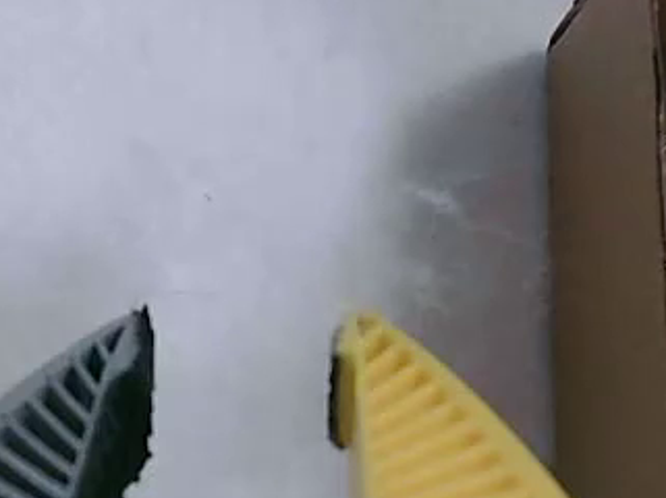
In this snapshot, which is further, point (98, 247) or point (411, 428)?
point (98, 247)

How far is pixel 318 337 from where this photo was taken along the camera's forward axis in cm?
18.5

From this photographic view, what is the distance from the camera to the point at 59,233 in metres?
0.183

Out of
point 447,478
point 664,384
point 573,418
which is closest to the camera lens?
point 447,478

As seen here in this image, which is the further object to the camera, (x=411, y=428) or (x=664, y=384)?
(x=664, y=384)

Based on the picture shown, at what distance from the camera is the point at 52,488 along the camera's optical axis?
3.81 inches

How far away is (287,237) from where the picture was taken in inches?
7.47

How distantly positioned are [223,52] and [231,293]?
5.4cm

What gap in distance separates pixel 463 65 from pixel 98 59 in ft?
0.261

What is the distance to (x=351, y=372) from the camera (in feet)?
0.416

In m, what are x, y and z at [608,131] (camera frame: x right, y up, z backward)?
(0.048, 0.021, -0.172)

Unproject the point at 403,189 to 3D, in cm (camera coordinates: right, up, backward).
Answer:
(1.5, 1.2, -19.7)

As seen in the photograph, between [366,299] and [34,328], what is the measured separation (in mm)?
65

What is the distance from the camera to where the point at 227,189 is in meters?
0.191

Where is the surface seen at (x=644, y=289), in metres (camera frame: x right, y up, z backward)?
(0.048, -0.006, -0.152)

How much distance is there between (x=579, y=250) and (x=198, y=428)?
3.10 inches

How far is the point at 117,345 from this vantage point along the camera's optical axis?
0.406 ft

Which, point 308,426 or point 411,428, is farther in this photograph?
point 308,426

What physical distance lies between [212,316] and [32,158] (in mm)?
50

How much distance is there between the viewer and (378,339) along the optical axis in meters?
0.131

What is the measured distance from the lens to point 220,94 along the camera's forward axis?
0.197 m

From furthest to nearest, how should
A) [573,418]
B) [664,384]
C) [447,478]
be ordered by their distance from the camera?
[573,418] > [664,384] > [447,478]

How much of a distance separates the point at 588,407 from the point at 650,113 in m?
0.051
